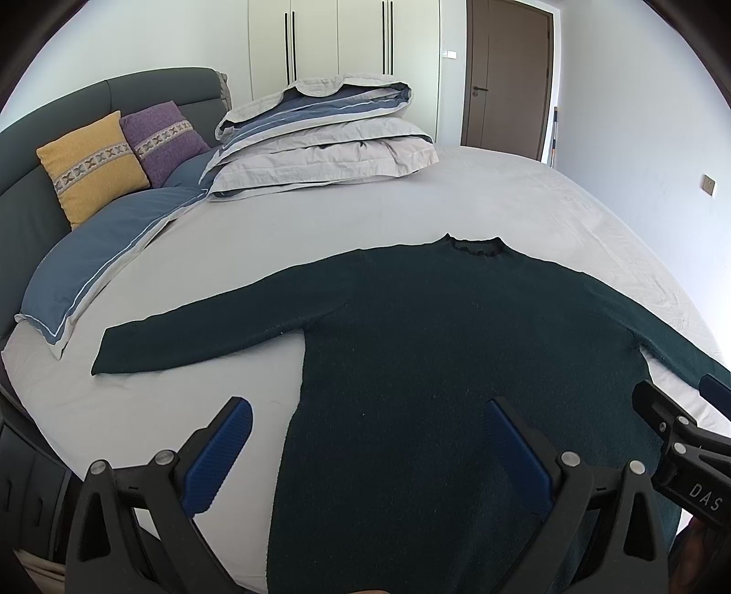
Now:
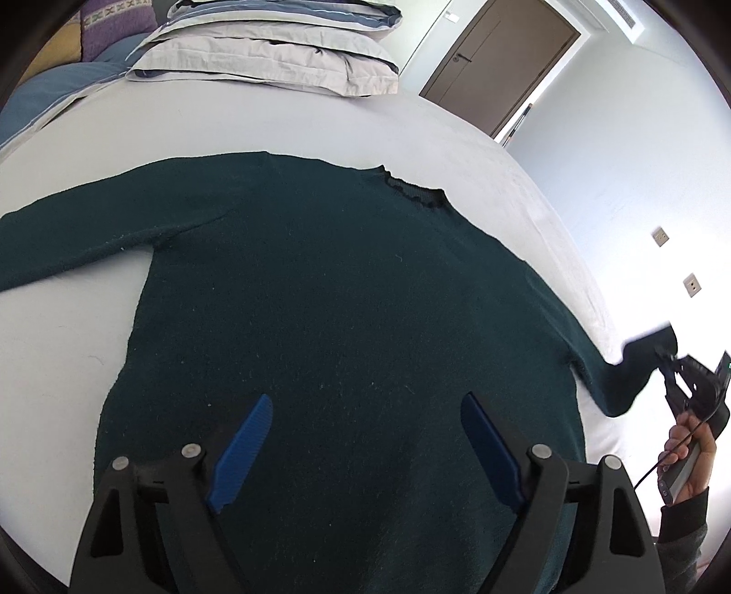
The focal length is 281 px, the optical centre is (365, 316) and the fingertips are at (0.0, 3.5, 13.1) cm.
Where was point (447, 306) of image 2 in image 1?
[516, 330]
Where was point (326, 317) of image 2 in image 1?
[431, 357]
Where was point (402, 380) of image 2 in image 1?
[488, 388]
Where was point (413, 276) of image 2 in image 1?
[487, 315]
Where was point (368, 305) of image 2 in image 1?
[458, 344]
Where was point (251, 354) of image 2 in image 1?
[386, 386]
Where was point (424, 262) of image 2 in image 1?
[494, 302]
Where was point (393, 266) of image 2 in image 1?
[471, 312]
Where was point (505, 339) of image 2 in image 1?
[571, 343]
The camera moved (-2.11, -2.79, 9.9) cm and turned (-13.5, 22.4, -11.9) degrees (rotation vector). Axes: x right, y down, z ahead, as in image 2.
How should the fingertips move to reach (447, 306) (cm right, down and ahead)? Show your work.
Same point in image 1: (516, 330)
Lens distortion: too large to triangulate
Depth ≈ 25.2 cm
Right of the camera ≈ 7.6 cm
Down from the camera ≈ -0.9 cm
From the fingertips = (right, down, depth) - fingertips = (7.6, -0.9, 25.2) - (0.0, 3.5, 13.1) = (7.6, -4.4, 12.1) cm
Would closing now pinch that exact spot? no
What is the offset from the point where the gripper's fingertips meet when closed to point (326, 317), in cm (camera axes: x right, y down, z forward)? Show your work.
Same point in image 1: (431, 357)
Lens distortion: small
With the camera's turn undone = (431, 357) rotated by (13.5, -22.4, 11.9) degrees = (317, 291)
Shift in y = 291 - 317 = -26 px
Pixels from centre = 291 - 316 = -25 px
Depth = (focal length * move down - pixels from centre * move ahead) / shift = (281 * (-2.79) - (-25) * 9.9) / (-26) = (-783.99 - (-247.5)) / (-26) = -536.49 / (-26) = 20.6 cm
Right of the camera = (x - centre x) * depth / focal length = (326 - 365) * 20.6 / 281 = -2.9 cm
Down from the camera = (y - centre y) * depth / focal length = (317 - 316) * 20.6 / 281 = 0.1 cm
From the fingertips = (right, down, depth) - fingertips = (-2.9, 0.1, 20.6) - (0.0, 3.5, 13.1) = (-2.9, -3.4, 7.5) cm
Would closing now pinch that exact spot? no
